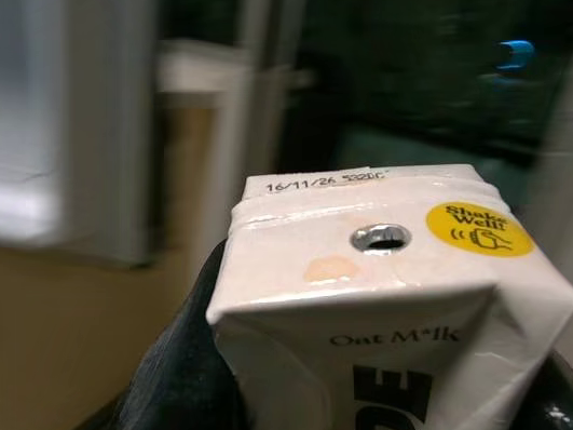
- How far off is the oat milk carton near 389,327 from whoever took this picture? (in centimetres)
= 5.5
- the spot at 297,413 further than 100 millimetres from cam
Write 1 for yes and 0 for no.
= 0
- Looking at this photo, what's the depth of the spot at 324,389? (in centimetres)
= 6.1
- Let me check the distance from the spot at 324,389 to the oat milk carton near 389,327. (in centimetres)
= 1.4
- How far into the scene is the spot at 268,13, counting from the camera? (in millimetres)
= 862
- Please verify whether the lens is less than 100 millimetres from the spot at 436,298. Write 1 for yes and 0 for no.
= 1
